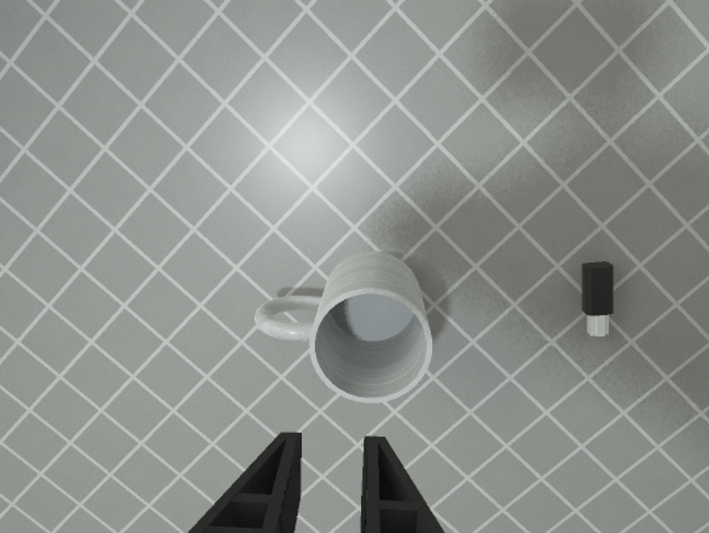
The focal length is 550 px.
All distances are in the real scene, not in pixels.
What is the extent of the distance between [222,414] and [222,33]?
259 millimetres

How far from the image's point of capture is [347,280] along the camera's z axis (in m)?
0.31

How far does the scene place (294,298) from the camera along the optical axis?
1.151 ft

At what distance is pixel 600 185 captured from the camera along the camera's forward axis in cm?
34.9

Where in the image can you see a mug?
(361, 327)

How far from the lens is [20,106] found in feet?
1.15

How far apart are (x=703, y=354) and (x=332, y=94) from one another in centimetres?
30.3

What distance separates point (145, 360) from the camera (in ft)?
1.29

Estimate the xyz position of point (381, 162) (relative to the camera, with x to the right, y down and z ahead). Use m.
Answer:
(0.017, -0.066, 0.351)

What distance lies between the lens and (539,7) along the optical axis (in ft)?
1.06

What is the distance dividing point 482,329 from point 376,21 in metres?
0.21

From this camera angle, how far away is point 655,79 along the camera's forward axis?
33.1 centimetres

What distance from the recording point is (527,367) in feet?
1.26

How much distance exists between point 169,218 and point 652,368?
34.4 centimetres

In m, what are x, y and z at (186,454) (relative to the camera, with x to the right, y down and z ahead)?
(-0.124, 0.139, 0.412)

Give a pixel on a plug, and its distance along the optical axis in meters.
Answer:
(597, 296), 0.354 meters
